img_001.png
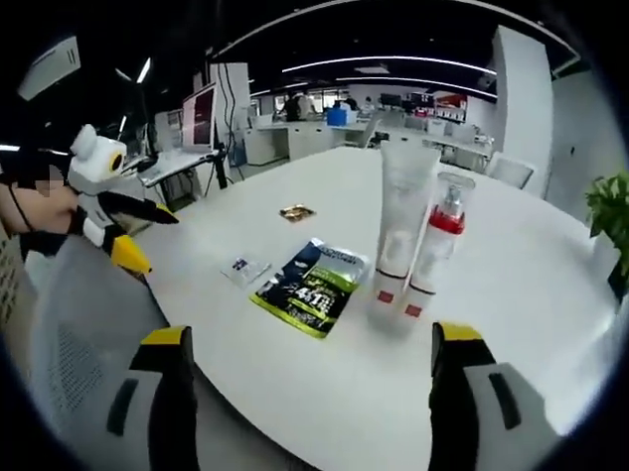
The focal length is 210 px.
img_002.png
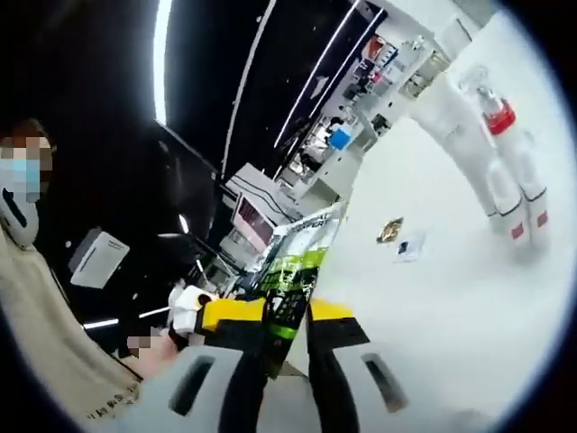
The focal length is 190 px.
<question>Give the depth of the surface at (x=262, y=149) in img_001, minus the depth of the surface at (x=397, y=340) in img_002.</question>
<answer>132 inches</answer>
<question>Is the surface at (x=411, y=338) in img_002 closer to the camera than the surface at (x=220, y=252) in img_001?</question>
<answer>yes</answer>
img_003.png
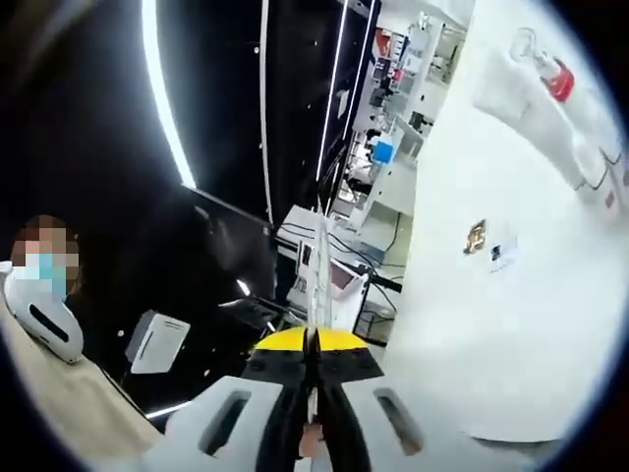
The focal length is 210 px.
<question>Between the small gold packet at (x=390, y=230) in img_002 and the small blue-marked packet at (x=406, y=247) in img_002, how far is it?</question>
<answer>roughly 4 inches</answer>
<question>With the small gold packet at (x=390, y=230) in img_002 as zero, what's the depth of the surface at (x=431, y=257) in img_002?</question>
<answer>roughly -6 inches</answer>
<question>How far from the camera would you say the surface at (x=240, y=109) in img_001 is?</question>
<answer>roughly 135 inches</answer>
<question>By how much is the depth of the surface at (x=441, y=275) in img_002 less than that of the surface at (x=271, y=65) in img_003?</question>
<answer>80 inches</answer>
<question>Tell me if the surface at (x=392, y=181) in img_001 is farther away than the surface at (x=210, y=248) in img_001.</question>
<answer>no</answer>
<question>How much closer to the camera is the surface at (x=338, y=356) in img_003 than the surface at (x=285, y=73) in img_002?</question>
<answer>122 inches</answer>
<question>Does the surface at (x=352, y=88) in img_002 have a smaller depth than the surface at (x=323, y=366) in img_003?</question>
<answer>no</answer>
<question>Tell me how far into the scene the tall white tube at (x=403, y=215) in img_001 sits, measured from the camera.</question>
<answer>roughly 8 inches</answer>
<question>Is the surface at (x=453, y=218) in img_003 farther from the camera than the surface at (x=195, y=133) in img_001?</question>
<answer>no</answer>
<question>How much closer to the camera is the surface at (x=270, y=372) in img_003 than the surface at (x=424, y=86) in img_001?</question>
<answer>144 inches</answer>
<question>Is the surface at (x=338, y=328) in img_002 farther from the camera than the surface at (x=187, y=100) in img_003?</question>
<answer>no</answer>
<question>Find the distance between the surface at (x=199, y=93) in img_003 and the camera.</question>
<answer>roughly 62 inches</answer>
